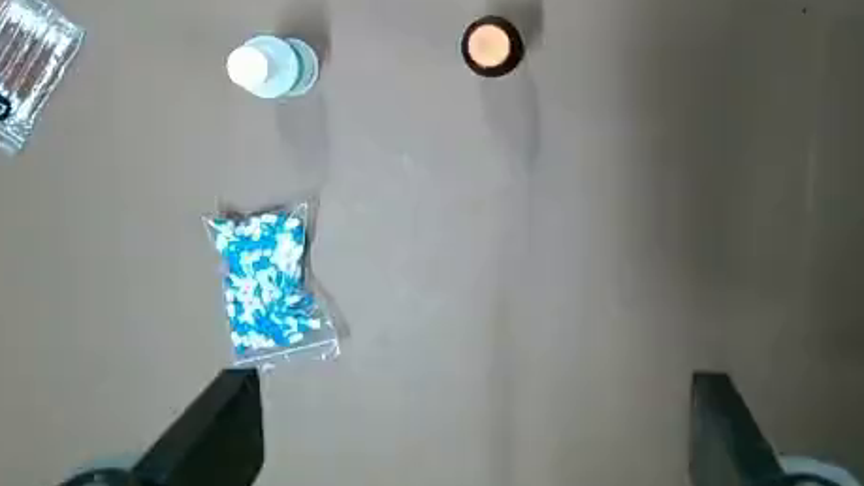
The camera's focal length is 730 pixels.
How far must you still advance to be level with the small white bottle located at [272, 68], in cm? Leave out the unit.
37.3
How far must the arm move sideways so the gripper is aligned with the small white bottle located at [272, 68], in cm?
left: 17.5
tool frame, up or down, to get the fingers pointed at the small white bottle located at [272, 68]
up
